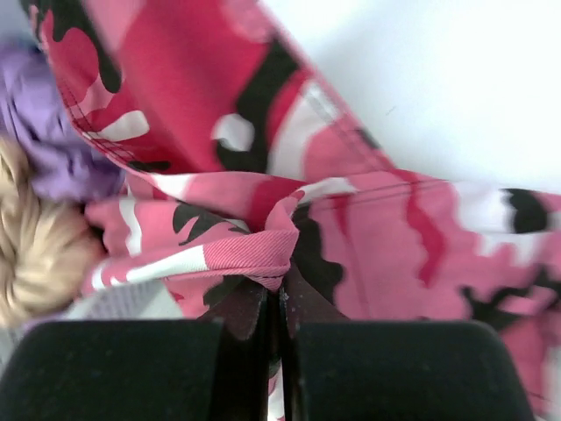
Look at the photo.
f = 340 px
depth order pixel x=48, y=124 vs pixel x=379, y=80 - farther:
Pixel x=379, y=80
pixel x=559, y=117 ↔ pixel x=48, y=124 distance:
42.5 cm
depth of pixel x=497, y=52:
31.1 cm
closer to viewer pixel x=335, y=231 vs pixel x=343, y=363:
Pixel x=343, y=363
